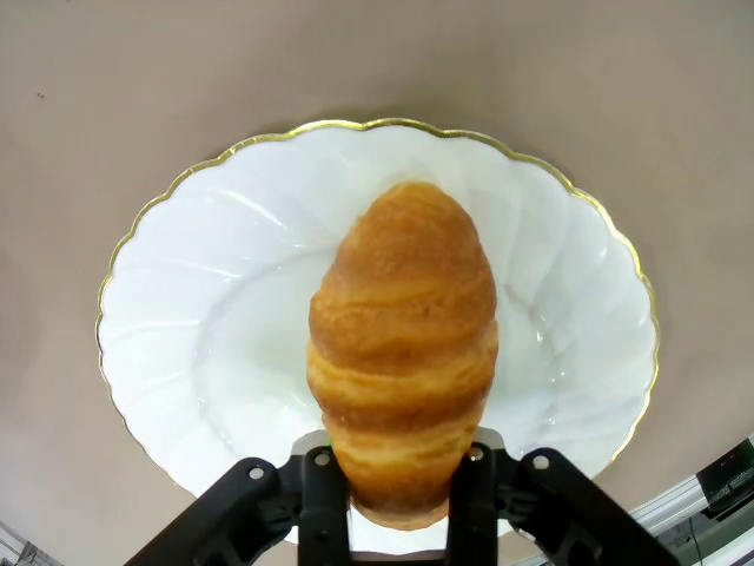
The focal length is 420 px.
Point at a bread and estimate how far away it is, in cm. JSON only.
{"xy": [403, 342], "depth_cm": 9.2}
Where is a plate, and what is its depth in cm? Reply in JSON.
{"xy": [213, 307], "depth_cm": 13.4}
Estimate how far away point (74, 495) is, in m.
0.245
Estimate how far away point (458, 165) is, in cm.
10.4
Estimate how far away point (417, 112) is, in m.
0.110
